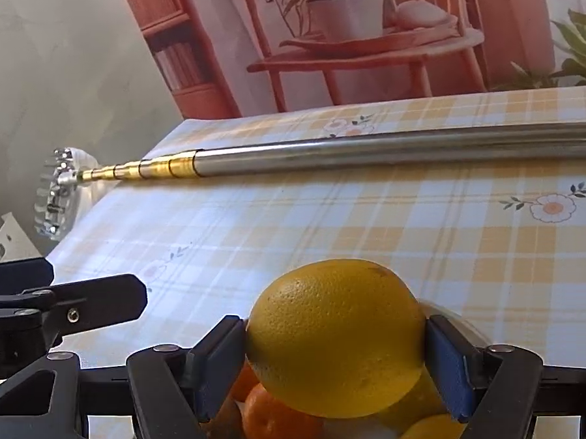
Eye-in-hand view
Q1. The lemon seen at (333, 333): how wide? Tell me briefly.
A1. The physical width of the lemon seen at (333, 333) comes out to 5 cm.

